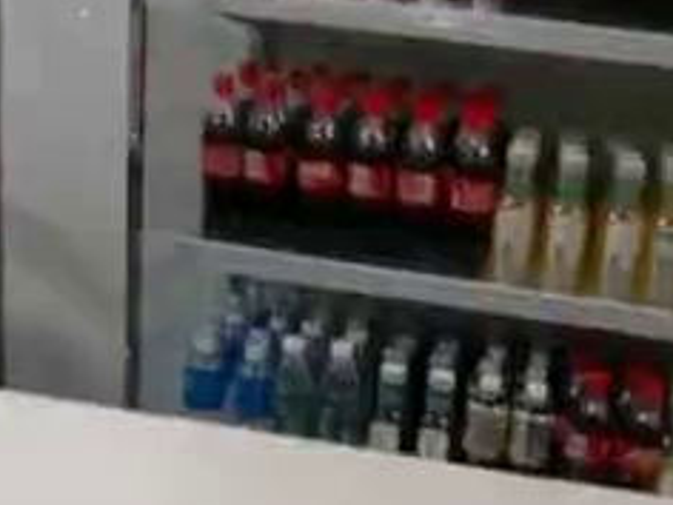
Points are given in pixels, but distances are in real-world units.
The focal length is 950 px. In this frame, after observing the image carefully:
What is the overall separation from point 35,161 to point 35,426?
1557 mm

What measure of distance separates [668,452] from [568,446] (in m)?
0.143

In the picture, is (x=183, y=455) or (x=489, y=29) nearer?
(x=183, y=455)

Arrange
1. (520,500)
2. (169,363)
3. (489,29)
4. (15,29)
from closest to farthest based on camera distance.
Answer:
(520,500) < (489,29) < (169,363) < (15,29)

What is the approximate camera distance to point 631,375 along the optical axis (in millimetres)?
1351

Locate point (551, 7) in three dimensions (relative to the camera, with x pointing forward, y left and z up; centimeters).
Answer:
(128.8, -29.1, 32.6)

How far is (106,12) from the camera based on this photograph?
1989mm

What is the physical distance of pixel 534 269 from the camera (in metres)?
1.323

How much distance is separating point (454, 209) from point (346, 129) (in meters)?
0.191

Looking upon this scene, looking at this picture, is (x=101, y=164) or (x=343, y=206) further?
(x=101, y=164)

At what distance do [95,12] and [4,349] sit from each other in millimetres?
770

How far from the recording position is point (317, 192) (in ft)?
4.480

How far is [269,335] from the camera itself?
4.877 feet

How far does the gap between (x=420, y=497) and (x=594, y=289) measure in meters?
0.805

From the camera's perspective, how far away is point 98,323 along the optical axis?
2134 mm

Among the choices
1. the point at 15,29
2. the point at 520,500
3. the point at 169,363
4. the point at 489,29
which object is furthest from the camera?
the point at 15,29

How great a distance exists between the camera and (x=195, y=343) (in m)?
1.474

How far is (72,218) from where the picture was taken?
209.9cm

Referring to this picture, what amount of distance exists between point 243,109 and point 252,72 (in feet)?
0.409

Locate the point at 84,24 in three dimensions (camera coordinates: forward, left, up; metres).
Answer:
(2.007, 0.503, 0.452)

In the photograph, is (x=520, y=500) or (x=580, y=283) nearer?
(x=520, y=500)

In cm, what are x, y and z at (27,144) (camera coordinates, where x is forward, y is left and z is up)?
(209.3, 65.1, 22.2)

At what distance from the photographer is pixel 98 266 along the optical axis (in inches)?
82.83
